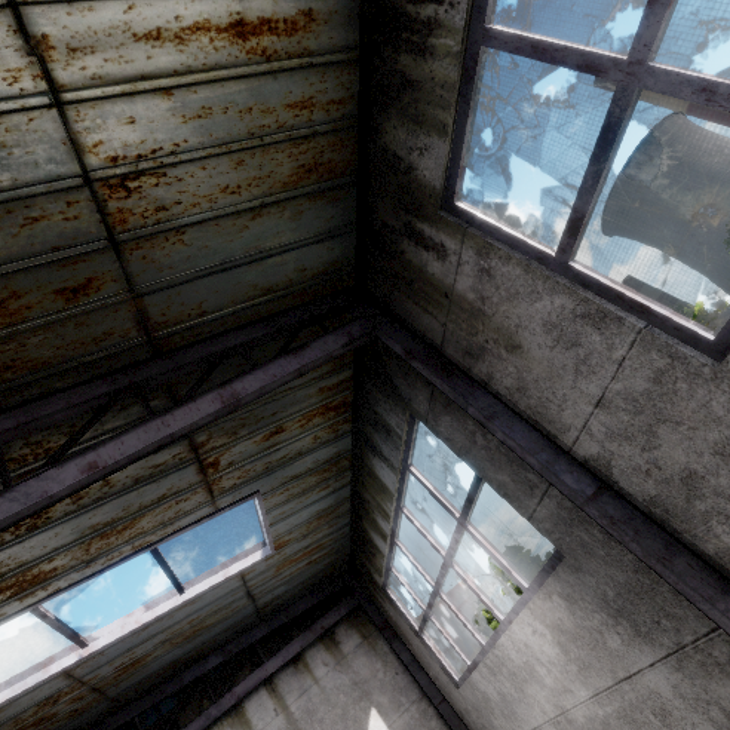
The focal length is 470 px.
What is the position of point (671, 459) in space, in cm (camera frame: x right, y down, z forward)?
(190, 58, 301)

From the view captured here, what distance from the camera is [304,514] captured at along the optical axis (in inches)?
308

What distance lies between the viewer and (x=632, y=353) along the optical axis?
2.90m

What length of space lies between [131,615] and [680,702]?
703cm

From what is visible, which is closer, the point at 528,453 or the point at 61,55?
the point at 61,55

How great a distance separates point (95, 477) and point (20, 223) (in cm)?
182

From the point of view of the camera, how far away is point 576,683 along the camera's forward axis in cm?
506

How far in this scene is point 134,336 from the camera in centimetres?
403

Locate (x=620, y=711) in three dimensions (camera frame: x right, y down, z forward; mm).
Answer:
(2452, 3327, 4641)

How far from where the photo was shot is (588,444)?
3.49m

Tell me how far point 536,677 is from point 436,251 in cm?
521

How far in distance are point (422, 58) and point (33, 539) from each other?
18.7ft

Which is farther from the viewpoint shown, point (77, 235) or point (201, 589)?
point (201, 589)

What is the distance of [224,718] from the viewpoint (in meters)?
8.81

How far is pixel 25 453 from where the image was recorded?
4.16 meters

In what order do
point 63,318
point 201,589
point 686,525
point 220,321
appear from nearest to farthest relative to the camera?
1. point 686,525
2. point 63,318
3. point 220,321
4. point 201,589

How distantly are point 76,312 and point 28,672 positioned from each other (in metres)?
6.16

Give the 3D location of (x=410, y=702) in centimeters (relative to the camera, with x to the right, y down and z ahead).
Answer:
(85, 644, 912)

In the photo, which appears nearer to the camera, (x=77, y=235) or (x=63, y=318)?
(x=77, y=235)

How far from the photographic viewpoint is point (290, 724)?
28.9 feet

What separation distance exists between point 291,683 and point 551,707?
5.48 m

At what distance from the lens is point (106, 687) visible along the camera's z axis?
7.84 meters

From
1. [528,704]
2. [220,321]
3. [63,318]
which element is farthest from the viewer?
[528,704]
